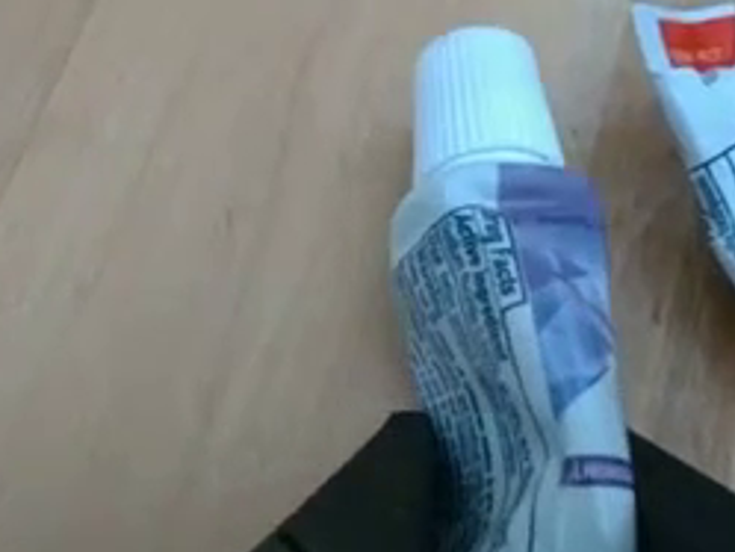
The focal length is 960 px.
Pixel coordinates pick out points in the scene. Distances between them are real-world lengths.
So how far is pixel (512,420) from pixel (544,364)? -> About 0.2 inches
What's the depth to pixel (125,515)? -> About 3.9 inches
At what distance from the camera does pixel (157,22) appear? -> About 4.6 inches
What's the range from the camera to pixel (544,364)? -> About 3.3 inches
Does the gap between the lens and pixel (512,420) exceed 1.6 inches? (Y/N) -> Y
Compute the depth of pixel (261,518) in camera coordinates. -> About 3.9 inches
